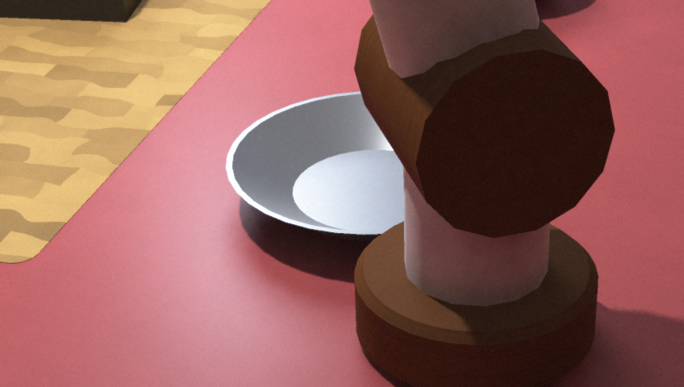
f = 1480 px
Prompt: Estimate the distance from the camera to the surface at 330,270. In inches, please. Roughly is fine. Number only.
Response: 28

Prompt: What's the distance from my viewpoint to the surface at 420,240? In inches, please. Roughly is fine. Number only.
Response: 25

Prompt: Camera-to-surface at 553,118 range? In inches, please. Roughly is fine. Number only.
Response: 23

